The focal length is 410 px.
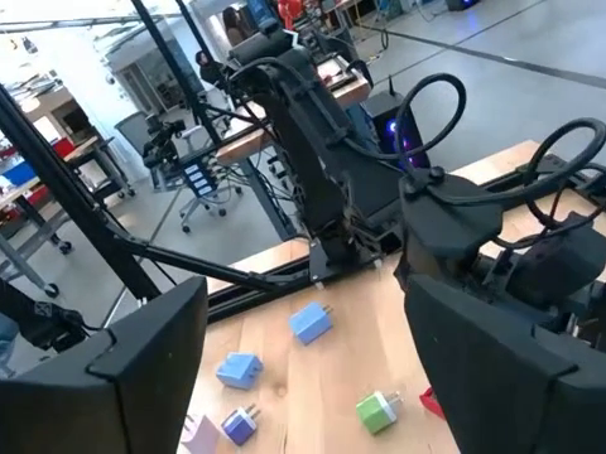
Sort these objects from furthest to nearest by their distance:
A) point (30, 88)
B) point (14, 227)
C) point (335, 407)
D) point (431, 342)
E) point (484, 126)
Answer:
1. point (30, 88)
2. point (14, 227)
3. point (484, 126)
4. point (335, 407)
5. point (431, 342)

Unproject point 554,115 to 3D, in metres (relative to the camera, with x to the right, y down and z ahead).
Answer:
(1.515, -0.675, 2.567)

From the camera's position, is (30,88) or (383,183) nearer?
(383,183)

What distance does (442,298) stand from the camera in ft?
0.301

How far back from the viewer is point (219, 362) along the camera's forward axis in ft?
2.207

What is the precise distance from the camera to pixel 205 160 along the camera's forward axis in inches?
80.10

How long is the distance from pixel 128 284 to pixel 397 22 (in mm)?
6853

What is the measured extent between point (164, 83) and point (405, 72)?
289.6cm

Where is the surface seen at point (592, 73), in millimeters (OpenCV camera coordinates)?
(1860, -988, 2752)

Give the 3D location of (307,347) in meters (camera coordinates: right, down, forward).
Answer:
(0.005, 0.179, 0.613)

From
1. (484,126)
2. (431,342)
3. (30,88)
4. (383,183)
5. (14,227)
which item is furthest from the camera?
(30,88)

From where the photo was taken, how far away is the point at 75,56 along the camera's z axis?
15.781 feet

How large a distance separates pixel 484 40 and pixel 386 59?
126.1 cm

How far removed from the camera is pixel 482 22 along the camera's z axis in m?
4.850

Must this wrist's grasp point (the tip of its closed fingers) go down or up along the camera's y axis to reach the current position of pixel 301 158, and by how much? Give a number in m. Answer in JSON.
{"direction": "up", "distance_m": 0.116}

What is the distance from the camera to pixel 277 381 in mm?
582

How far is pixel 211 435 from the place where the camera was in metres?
0.530

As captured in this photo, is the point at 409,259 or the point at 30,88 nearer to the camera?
the point at 409,259

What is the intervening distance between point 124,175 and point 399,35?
169.75 inches

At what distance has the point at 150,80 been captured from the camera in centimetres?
495.3

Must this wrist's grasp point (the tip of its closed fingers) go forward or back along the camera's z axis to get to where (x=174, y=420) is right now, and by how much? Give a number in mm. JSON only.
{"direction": "back", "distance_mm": 29}

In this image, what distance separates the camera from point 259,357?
2.099ft

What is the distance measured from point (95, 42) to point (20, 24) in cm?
78.8

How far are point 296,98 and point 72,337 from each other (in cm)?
71.8

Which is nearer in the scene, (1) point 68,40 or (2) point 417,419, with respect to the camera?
(2) point 417,419

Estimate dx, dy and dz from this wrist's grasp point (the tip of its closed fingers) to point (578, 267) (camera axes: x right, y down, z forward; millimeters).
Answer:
(184, 10, 181)

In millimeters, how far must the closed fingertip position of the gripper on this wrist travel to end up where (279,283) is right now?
643
